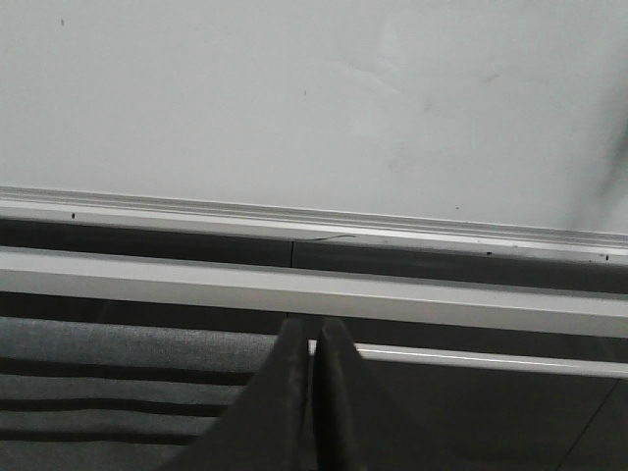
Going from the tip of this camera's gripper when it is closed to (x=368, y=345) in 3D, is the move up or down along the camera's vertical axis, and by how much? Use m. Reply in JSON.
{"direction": "down", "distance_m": 0.054}

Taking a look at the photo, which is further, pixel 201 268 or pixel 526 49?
pixel 201 268

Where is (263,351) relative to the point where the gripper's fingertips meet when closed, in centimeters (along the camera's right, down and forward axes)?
(-3.3, 5.6, 20.3)

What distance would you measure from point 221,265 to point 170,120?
0.095 m

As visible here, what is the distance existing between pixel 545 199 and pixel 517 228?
2.0 centimetres

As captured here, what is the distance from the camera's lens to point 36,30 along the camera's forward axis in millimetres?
204

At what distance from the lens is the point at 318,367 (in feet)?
0.338

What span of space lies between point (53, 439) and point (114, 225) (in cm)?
21.9

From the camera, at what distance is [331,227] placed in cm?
25.7

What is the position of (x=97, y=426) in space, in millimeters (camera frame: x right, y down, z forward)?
(-160, 155, 360)

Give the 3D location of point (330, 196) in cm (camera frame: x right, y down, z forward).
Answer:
(0.8, -1.0, 24.8)

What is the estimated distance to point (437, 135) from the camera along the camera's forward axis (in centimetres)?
22.6

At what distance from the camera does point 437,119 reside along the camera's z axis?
22.1 cm

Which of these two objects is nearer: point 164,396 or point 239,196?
point 239,196

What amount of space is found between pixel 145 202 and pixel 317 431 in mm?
181

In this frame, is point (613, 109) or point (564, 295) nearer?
point (613, 109)

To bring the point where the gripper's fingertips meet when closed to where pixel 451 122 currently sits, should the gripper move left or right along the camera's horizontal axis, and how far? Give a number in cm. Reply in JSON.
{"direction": "right", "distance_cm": 6.3}

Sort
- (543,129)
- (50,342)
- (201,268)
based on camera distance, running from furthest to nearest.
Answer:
(50,342), (201,268), (543,129)

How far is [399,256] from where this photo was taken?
0.891 feet

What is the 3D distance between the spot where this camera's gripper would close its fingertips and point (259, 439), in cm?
5.0

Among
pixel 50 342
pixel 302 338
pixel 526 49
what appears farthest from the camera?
pixel 50 342

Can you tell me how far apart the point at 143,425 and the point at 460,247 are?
265mm

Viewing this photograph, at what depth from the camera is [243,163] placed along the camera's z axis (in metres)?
0.238

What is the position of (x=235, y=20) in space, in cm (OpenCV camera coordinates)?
(-3.3, -8.0, 19.9)

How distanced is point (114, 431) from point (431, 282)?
261 mm

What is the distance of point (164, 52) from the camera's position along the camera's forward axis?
0.682ft

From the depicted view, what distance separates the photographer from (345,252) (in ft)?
0.890
